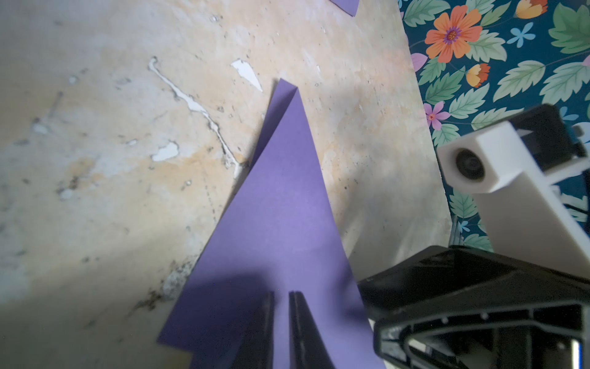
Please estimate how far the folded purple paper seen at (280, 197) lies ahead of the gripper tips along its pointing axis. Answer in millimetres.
37
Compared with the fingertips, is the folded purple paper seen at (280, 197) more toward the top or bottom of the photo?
Top
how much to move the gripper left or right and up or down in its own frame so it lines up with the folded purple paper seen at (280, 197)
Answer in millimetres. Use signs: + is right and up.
-3, 31
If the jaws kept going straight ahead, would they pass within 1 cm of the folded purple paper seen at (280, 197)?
No
